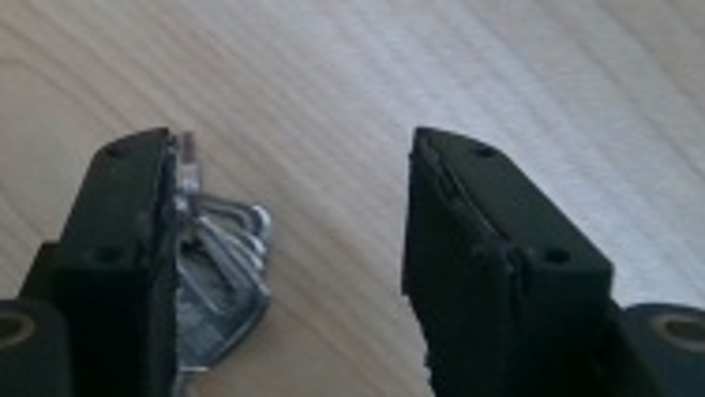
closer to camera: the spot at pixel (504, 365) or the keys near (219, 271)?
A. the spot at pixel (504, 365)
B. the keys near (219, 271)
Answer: A. the spot at pixel (504, 365)
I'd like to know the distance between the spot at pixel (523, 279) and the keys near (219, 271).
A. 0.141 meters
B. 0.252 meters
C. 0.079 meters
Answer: C. 0.079 meters
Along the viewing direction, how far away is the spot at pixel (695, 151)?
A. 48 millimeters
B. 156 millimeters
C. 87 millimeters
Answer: B. 156 millimeters
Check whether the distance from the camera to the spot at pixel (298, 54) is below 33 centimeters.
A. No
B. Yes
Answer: B. Yes
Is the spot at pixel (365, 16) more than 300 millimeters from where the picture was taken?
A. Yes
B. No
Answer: B. No
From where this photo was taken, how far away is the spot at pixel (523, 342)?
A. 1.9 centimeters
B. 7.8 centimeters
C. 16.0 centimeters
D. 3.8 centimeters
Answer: B. 7.8 centimeters
